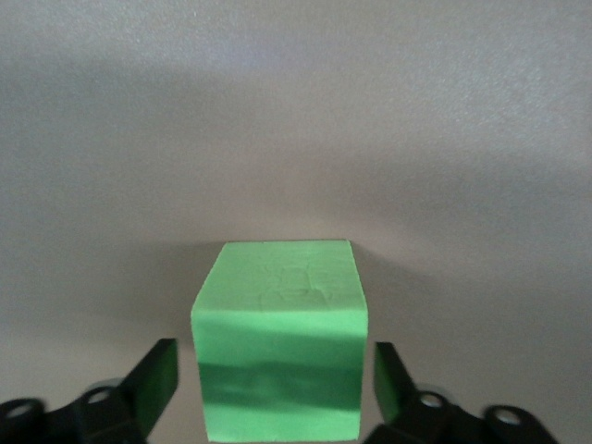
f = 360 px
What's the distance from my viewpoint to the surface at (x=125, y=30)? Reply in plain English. I'd say 5.6 inches.
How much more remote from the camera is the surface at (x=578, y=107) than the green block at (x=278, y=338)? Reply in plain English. About 1.1 inches further away.
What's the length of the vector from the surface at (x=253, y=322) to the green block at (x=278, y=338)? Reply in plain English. It comes to 0.4 inches.
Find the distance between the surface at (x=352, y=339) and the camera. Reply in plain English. Roughly 4.7 inches from the viewpoint.
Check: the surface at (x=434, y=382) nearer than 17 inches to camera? yes
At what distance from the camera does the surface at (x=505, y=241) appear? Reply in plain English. It's about 6.6 inches away.
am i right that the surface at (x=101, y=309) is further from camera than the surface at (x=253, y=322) yes
